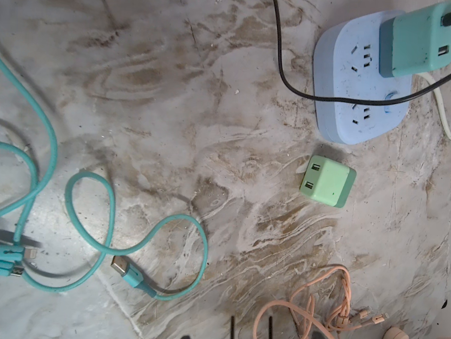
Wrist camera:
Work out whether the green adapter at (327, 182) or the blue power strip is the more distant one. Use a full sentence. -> Measured from the camera, the farther of the green adapter at (327, 182) and the blue power strip is the green adapter.
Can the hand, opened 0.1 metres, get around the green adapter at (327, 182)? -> yes
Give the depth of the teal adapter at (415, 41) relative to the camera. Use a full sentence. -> Along the camera's viewing axis, the teal adapter at (415, 41) is 0.190 metres out.
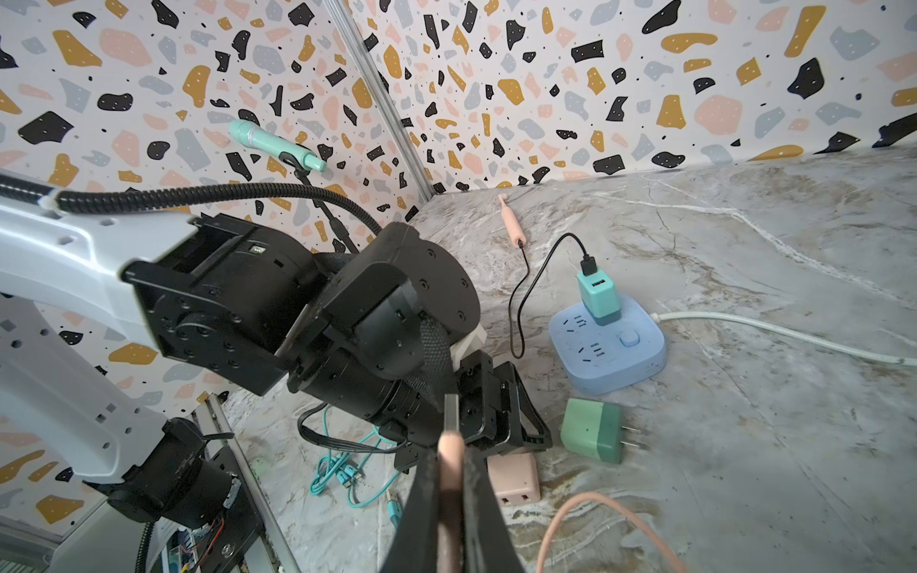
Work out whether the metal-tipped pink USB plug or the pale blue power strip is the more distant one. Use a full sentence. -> Measured from the camera, the farther of the metal-tipped pink USB plug and the pale blue power strip is the pale blue power strip.
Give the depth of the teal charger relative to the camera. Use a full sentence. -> Along the camera's viewing axis, the teal charger is 0.316 metres out.
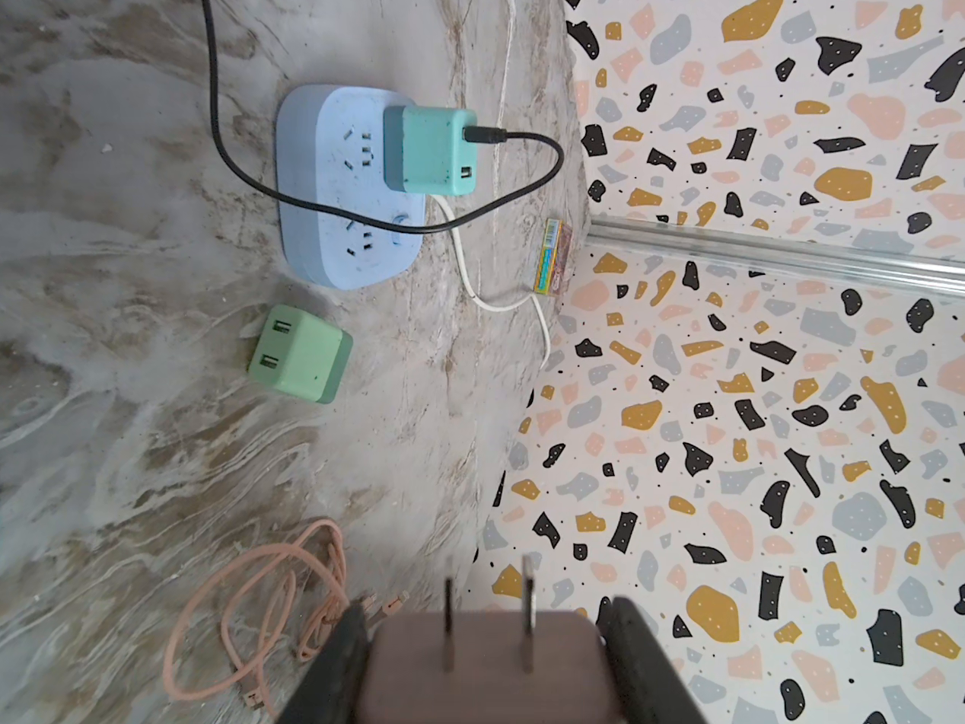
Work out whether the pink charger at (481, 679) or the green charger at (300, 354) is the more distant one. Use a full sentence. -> Measured from the camera, the farther of the pink charger at (481, 679) and the green charger at (300, 354) is the green charger.
